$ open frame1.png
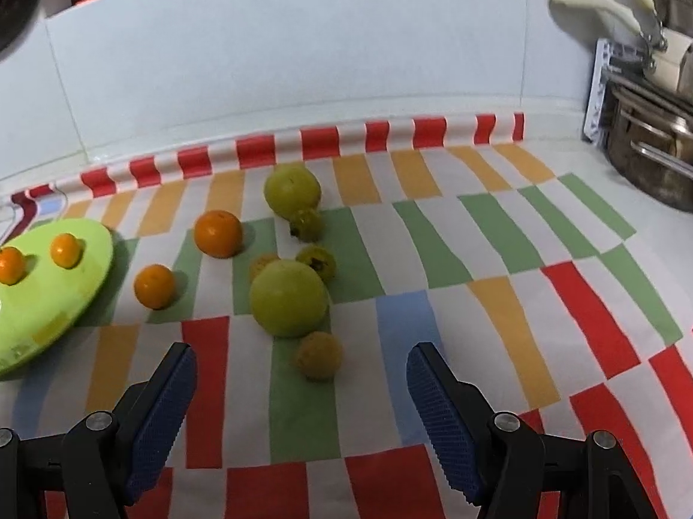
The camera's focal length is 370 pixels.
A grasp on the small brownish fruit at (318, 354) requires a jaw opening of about one inch.
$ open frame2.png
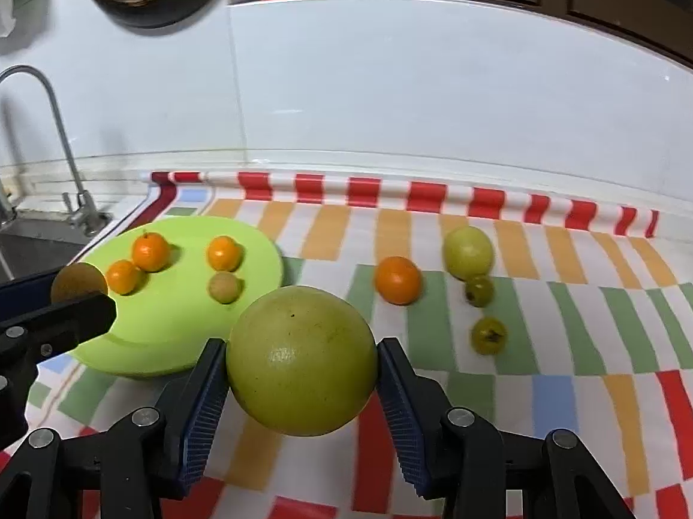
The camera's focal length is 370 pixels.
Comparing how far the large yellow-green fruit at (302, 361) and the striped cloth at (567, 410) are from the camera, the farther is the striped cloth.
